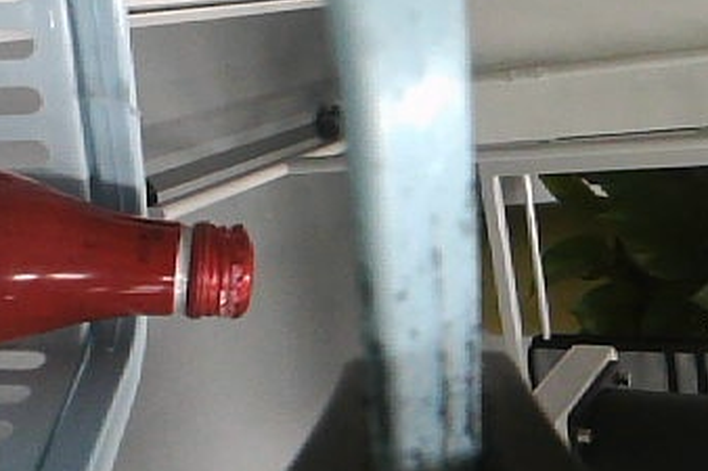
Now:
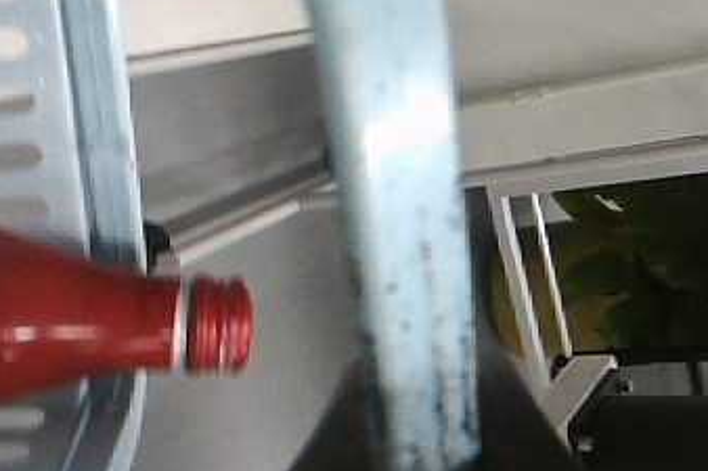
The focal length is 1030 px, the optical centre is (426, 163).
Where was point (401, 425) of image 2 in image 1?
moved
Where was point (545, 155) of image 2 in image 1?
[540, 137]
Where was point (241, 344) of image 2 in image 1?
moved
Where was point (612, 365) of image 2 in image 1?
[612, 357]
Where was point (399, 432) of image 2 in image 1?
moved
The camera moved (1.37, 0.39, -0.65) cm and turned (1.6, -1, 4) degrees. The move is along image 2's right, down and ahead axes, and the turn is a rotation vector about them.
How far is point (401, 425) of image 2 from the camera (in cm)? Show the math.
Same point in image 1: it moved, so can't triangulate
Depth by eye: about 9.1 cm
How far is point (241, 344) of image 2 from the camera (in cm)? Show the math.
Same point in image 1: it moved, so can't triangulate
Depth by eye: about 29.2 cm
